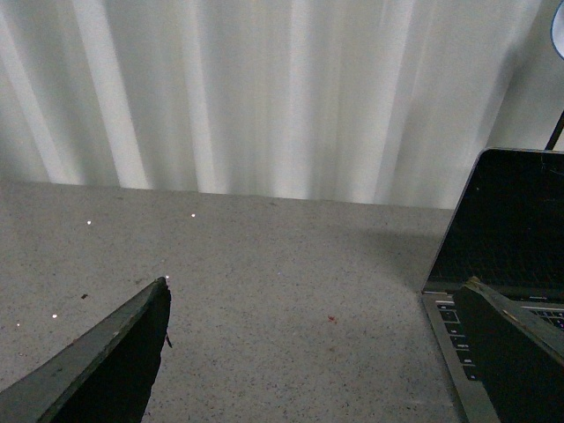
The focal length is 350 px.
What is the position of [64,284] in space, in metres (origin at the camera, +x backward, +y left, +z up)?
(-0.446, 0.278, -0.086)

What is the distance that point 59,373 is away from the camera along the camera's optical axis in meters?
0.063

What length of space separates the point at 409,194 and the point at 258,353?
17.12 inches

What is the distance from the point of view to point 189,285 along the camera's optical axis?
45.2 cm

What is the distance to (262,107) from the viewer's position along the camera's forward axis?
585 millimetres

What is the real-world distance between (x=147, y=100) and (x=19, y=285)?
1.102ft

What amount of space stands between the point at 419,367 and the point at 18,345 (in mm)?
418

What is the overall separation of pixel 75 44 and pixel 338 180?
487mm

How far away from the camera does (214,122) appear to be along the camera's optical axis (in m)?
0.583

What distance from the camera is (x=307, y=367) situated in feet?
1.163

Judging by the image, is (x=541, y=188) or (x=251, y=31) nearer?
(x=541, y=188)

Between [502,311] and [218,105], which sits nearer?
[502,311]

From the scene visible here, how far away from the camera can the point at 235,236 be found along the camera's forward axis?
549mm

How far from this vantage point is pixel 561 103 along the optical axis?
53.2 cm

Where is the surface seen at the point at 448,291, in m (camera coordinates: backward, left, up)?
(-0.439, -0.209, -0.094)

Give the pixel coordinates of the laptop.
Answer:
[507, 239]

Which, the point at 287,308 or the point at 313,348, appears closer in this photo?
the point at 313,348

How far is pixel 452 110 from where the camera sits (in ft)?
1.865
